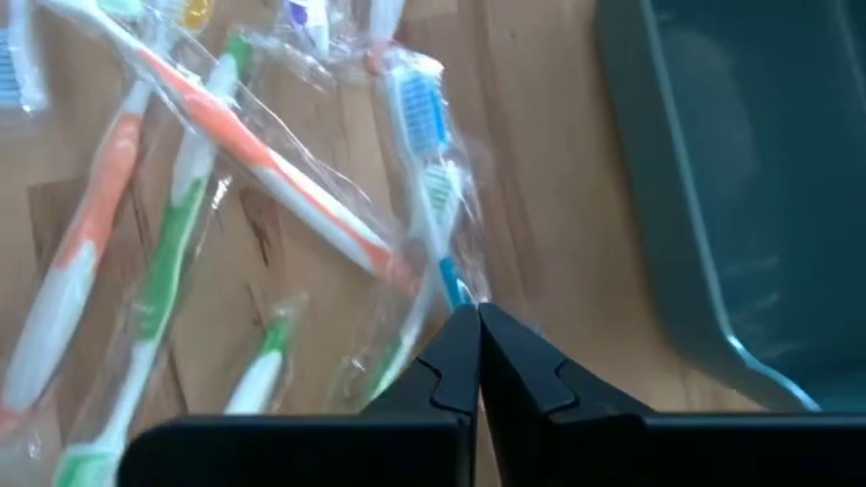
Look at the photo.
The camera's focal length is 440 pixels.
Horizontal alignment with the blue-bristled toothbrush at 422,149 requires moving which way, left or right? left
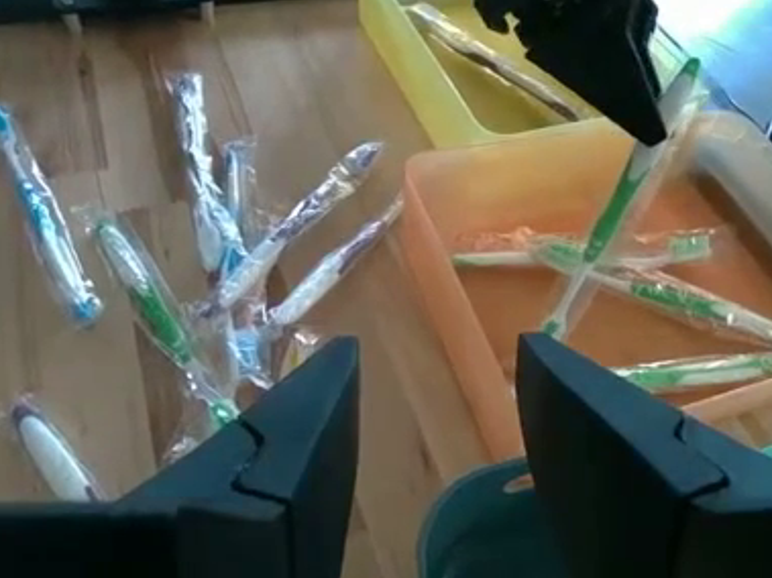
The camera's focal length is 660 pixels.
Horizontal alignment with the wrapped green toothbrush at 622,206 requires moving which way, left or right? right
